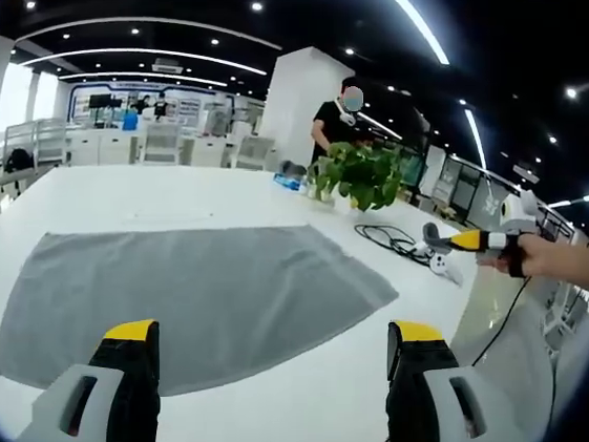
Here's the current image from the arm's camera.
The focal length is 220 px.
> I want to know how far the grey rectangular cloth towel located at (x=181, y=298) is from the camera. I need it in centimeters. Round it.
Roughly 28 centimeters.
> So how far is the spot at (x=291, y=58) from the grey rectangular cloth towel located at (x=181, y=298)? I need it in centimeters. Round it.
Somewhere around 431 centimeters.
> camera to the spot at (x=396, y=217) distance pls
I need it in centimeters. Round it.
Depth: 111 centimeters.
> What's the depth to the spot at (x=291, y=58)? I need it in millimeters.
Estimated at 3283 millimeters.
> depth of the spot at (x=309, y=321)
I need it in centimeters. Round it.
That's 31 centimeters.
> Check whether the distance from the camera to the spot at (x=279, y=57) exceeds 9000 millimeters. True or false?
False.
